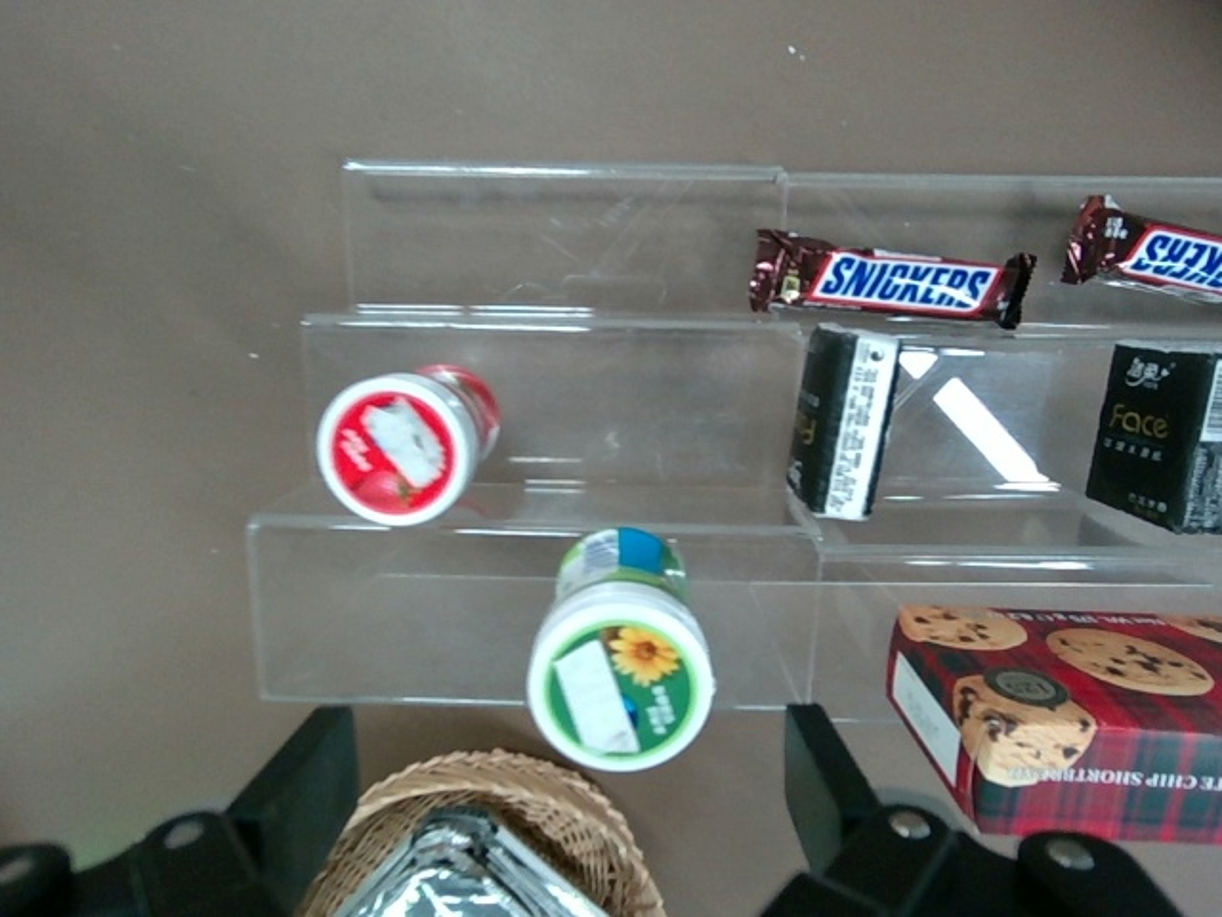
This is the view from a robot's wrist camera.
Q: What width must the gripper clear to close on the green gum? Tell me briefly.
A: That'd be about 5.3 centimetres.
